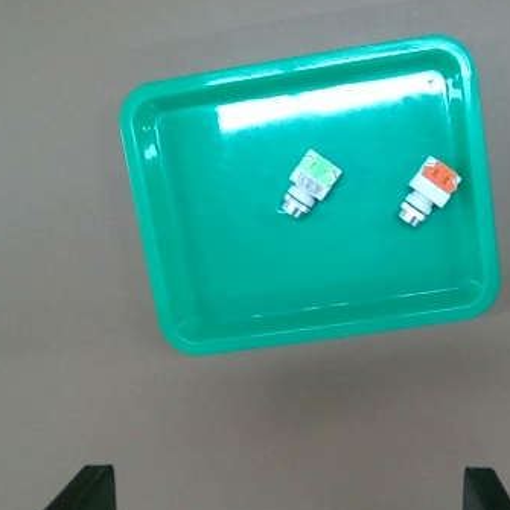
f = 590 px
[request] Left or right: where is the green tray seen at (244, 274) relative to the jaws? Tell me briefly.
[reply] Relative to the gripper, the green tray seen at (244, 274) is on the left.
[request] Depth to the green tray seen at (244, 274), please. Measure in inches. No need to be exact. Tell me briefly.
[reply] The depth of the green tray seen at (244, 274) is 24 inches.
